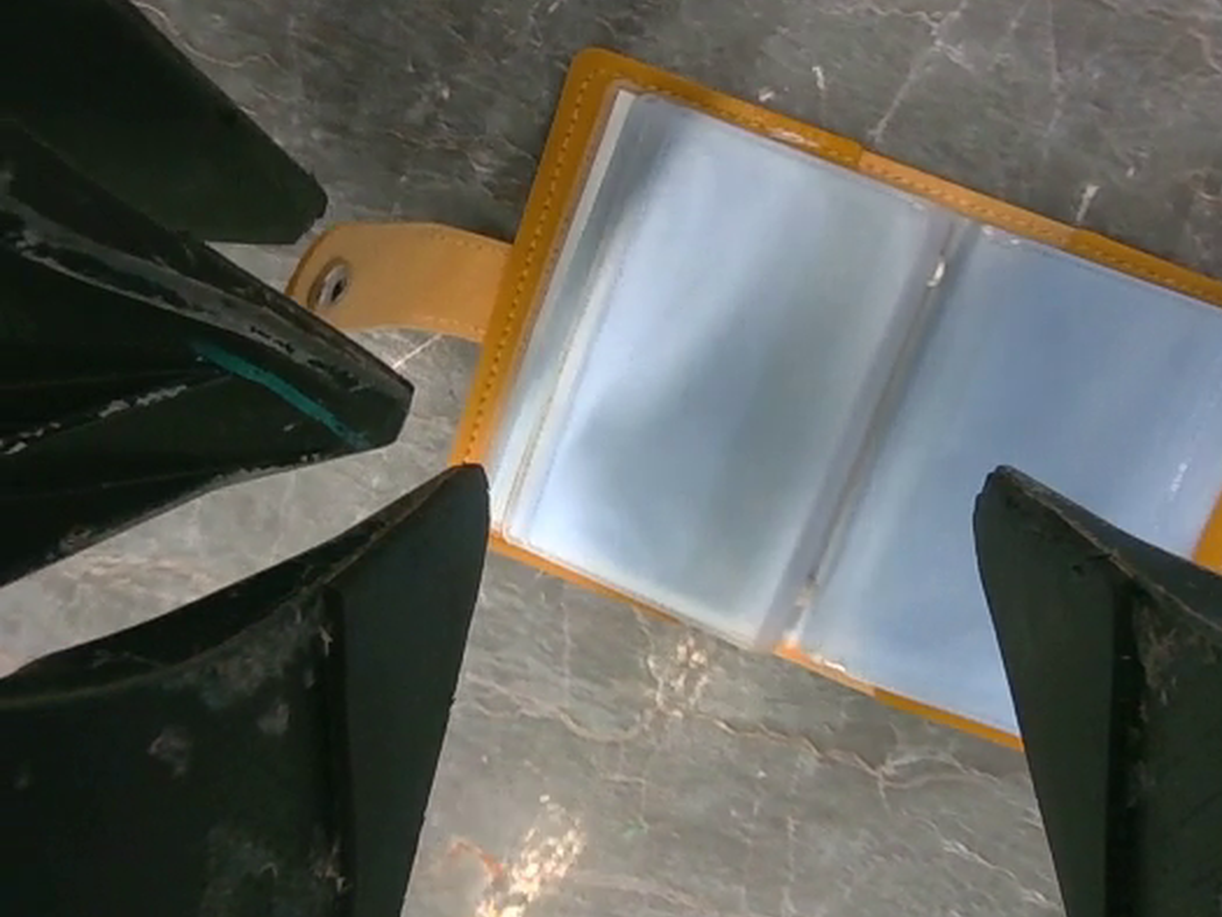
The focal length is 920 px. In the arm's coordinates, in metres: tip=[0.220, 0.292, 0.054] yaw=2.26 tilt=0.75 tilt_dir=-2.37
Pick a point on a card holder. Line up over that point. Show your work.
Card holder: pixel (769, 354)
Going straight down, the gripper lands at: (740, 449)
Error right in the image ≈ 0.005 m
Error up in the image ≈ 0.019 m
Image right, in the arm's axes = (cos(yaw), sin(yaw)) = (cos(2.26), sin(2.26)) = (-0.636, 0.772)
Image up, in the arm's axes = (-sin(yaw), cos(yaw)) = (-0.772, -0.636)
Move = error right × image right + error up × image up = 0.005 × (-0.636, 0.772) + 0.019 × (-0.772, -0.636) = (-0.018, -0.008) m
Goal = tip + move = (0.220, 0.292) + (-0.018, -0.008) = (0.202, 0.284) m
Length of the move = √((-0.018)² + (-0.008)²) = 0.01970 m
Lined up already (within 0.02 m)? 0.01970 < 0.02, so yes
